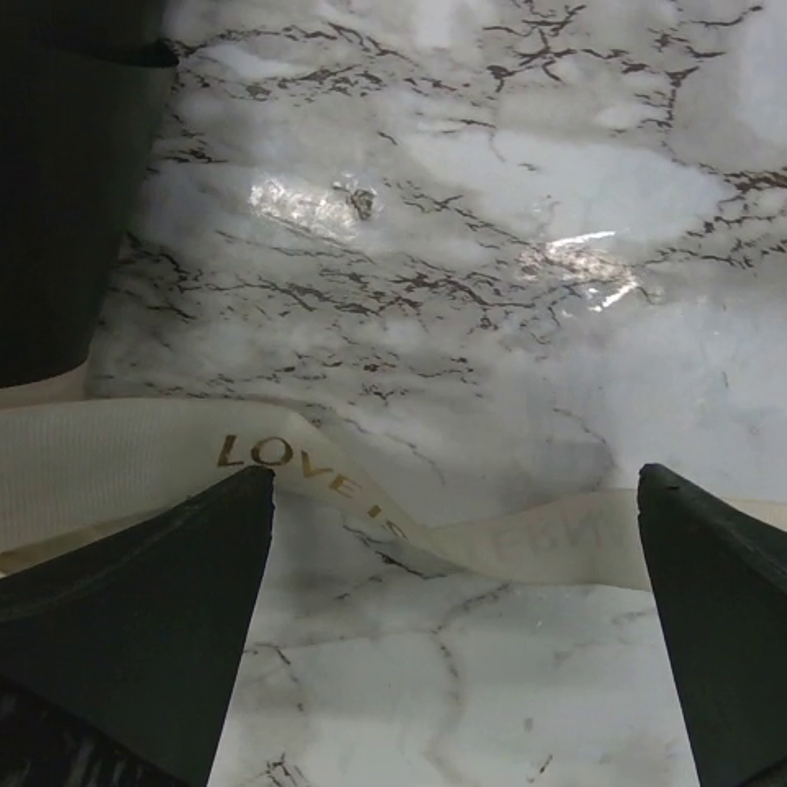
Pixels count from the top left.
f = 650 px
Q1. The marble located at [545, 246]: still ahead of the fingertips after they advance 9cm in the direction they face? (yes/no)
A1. no

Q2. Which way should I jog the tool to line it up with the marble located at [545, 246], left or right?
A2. right

